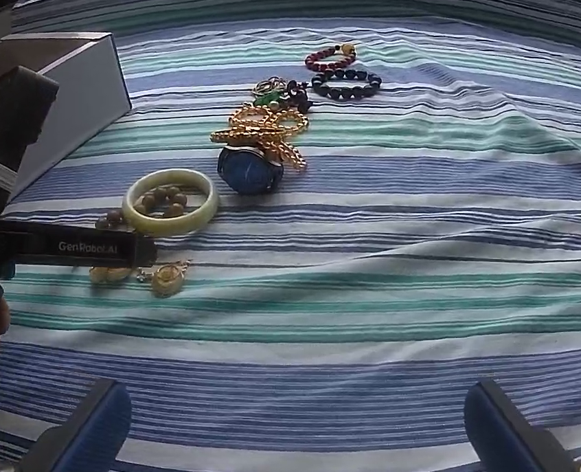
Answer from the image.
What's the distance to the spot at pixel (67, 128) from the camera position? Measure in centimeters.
Roughly 39.3 centimeters
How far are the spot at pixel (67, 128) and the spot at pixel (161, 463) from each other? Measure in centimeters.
Roughly 35.0 centimeters
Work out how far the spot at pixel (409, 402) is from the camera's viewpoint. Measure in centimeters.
Roughly 21.2 centimeters
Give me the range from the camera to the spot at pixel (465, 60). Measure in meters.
Roughly 0.519 meters
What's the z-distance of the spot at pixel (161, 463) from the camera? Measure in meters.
Roughly 0.195 meters
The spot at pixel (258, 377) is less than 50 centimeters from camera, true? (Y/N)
Y
